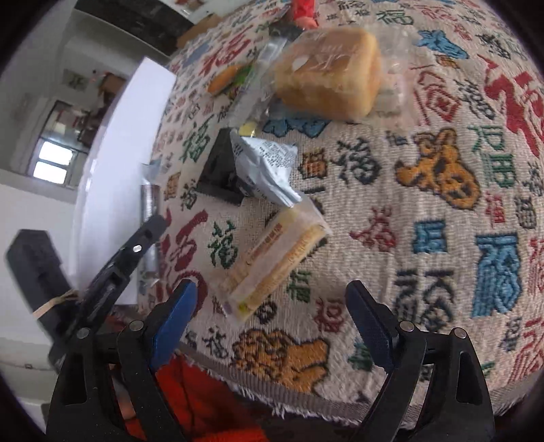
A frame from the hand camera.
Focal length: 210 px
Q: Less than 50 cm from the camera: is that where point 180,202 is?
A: Yes.
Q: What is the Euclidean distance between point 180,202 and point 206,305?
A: 0.122 m.
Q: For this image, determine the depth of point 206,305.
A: 0.178 m.
